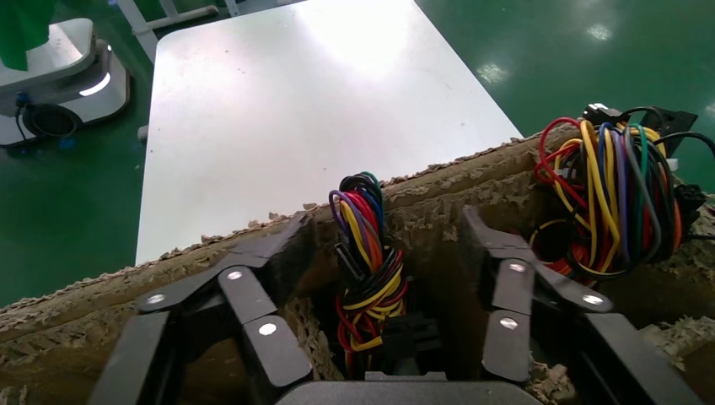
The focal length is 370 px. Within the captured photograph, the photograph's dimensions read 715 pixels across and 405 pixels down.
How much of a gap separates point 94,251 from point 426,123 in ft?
4.41

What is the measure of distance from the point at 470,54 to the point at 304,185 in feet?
5.45

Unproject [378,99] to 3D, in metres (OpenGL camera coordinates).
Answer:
(0.032, 0.187, -0.645)

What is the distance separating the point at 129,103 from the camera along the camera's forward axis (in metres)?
1.82

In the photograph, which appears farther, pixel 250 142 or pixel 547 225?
pixel 250 142

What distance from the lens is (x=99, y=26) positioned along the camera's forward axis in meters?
2.35

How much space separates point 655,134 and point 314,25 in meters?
0.79

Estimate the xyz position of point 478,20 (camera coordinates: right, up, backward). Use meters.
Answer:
(0.667, 1.046, -2.058)

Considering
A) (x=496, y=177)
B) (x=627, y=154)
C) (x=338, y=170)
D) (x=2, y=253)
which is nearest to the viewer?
(x=627, y=154)

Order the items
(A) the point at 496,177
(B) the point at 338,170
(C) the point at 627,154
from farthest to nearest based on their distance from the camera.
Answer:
1. (B) the point at 338,170
2. (A) the point at 496,177
3. (C) the point at 627,154

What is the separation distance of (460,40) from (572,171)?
203.7 centimetres

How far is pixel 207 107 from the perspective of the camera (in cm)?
68.4

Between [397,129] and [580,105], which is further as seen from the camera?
[580,105]

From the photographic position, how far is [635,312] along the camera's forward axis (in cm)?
19.4

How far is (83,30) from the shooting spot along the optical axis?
160.4 centimetres

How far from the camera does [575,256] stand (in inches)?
6.97

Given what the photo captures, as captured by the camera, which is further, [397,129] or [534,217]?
[397,129]

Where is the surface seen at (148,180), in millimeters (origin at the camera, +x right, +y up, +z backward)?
(-339, 42, -587)

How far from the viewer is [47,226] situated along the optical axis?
143.4 cm

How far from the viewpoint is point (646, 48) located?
5.786ft

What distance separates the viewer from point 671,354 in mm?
144

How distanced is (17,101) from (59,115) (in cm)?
13.6

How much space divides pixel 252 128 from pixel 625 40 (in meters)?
2.03
